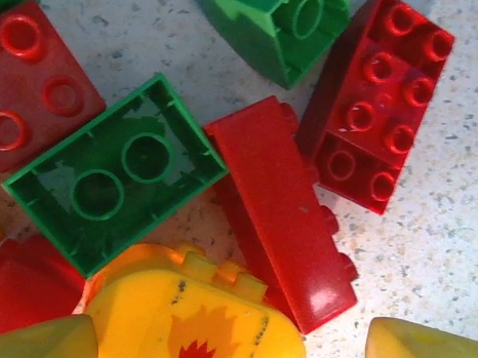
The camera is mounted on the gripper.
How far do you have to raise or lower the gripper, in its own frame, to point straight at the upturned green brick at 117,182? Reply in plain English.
You'd move 2.8cm up.

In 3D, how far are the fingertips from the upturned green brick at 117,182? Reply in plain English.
The upturned green brick at 117,182 is 4.7cm away.

